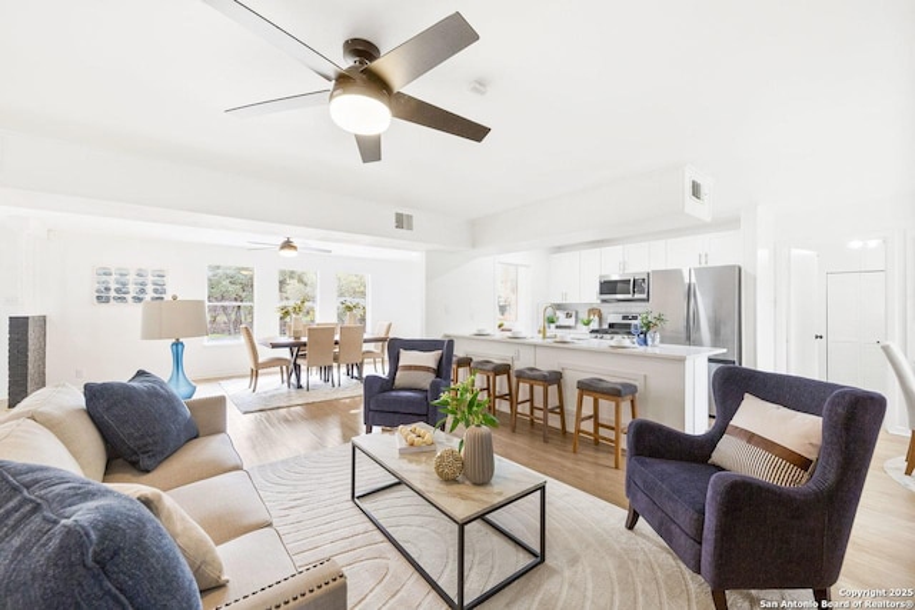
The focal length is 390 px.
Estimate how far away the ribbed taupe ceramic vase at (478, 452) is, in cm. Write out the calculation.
Opposite edges: (476, 426), (480, 486)
Actual size ≈ 28.4 cm
Apparent size = √((480 − 476)² + (486 − 426)²) = 60 px
Distance from the camera = focal length × actual size ÷ apparent size = 390 × 28.4 ÷ 60 = 184.6 cm
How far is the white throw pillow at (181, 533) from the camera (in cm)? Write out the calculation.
Opposite edges: (126, 482), (221, 586)
Actual size ≈ 38.8 cm
Apparent size = √((221 − 126)² + (586 − 482)²) = 141 px
Distance from the camera = focal length × actual size ÷ apparent size = 390 × 38.8 ÷ 141 = 107.3 cm
